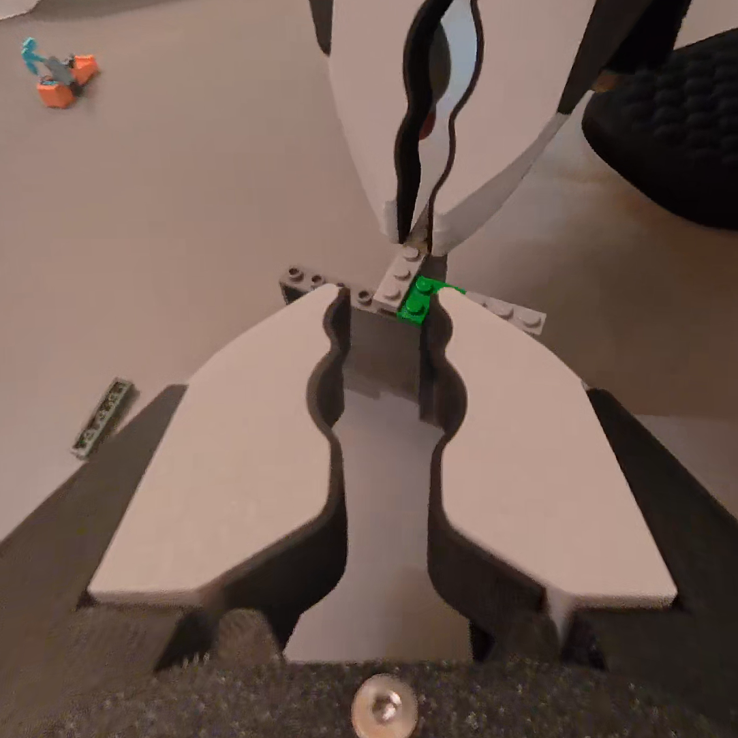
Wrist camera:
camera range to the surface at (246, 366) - 0.099 meters
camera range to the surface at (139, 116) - 0.326 meters
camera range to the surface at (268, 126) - 0.315 meters
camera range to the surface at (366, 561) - 0.187 meters
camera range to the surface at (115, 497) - 0.076 meters
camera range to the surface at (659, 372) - 0.214 meters
